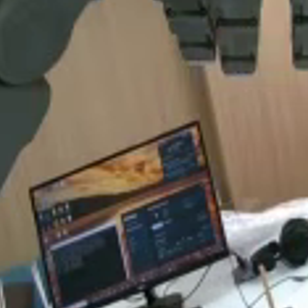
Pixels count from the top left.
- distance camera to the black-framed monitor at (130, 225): 3.5 ft
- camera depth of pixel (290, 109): 8.2 ft
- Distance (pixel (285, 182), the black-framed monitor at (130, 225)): 5.7 ft
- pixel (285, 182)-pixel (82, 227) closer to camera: Pixel (82, 227)
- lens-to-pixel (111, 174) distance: 3.5 ft
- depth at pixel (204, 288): 3.6 ft
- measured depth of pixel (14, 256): 8.7 ft
